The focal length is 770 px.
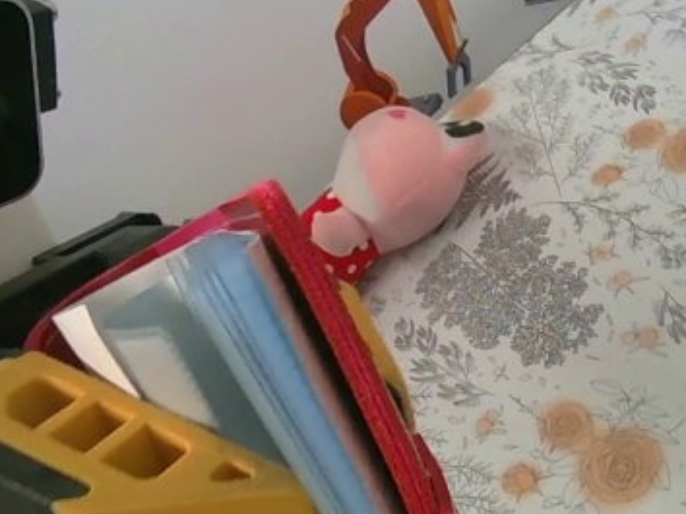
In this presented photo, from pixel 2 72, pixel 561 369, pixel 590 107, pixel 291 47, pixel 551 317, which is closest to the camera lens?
pixel 2 72

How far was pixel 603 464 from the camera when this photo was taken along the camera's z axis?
0.376 m

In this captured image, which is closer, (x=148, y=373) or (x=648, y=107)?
(x=148, y=373)

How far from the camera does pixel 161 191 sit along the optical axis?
27.56 inches

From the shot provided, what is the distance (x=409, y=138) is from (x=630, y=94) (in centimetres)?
16.8

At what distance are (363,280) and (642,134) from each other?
9.05 inches

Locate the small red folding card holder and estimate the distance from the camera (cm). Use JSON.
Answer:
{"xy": [336, 322], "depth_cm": 10.1}

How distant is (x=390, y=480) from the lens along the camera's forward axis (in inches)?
4.25

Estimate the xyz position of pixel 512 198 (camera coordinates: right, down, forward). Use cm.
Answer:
(12.3, -4.2, 54.9)

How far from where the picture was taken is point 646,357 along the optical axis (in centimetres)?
40.0

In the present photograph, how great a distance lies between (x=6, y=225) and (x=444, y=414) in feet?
1.063

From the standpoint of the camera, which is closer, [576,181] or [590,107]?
[576,181]

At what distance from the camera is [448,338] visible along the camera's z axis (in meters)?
0.500

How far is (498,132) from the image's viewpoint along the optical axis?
0.607m

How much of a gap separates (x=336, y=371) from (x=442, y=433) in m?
0.364

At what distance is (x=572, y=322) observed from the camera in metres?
0.445

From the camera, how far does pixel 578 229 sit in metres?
0.490

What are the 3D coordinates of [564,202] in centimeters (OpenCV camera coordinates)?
(15.2, -3.7, 51.3)
